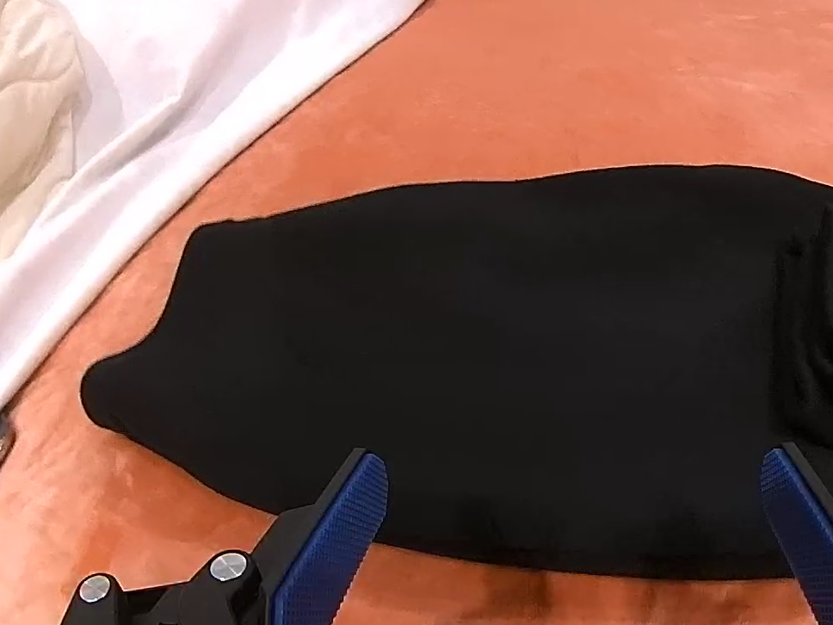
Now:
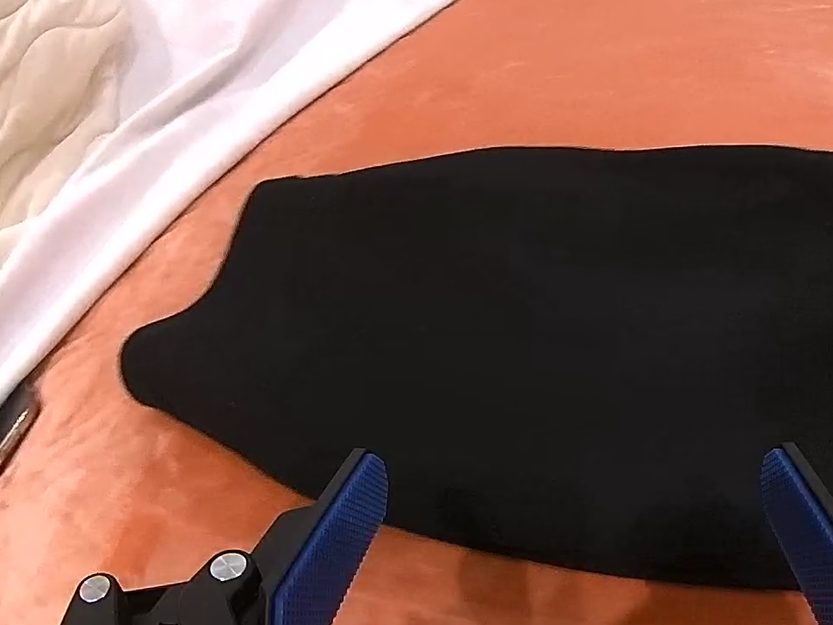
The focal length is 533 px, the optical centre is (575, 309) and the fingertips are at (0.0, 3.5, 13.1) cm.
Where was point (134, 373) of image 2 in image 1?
[94, 401]
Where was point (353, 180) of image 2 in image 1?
[286, 220]
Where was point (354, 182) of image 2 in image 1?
[288, 221]
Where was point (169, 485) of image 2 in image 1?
[126, 496]
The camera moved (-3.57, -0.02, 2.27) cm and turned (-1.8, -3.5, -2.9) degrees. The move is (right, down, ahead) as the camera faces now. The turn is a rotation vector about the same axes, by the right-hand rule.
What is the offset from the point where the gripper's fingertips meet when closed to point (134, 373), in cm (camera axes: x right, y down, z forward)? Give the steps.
Same point in image 1: (94, 401)
Lens distortion: too large to triangulate
Depth by eye ~ 18.3 cm
Right of the camera ~ -20.5 cm
Down from the camera ~ 3.0 cm
Offset = (right, down, depth) - fingertips = (-20.5, 3.0, 18.3) - (0.0, 3.5, 13.1) = (-20.5, -0.5, 5.2) cm
Would closing now pinch that exact spot? no
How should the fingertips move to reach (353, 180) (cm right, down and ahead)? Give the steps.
Same point in image 1: (286, 220)
Lens distortion: too large to triangulate
Depth by eye ~ 25.3 cm
Right of the camera ~ -11.5 cm
Down from the camera ~ -6.7 cm
Offset = (right, down, depth) - fingertips = (-11.5, -6.7, 25.3) - (0.0, 3.5, 13.1) = (-11.5, -10.2, 12.2) cm
Would closing now pinch that exact spot? no
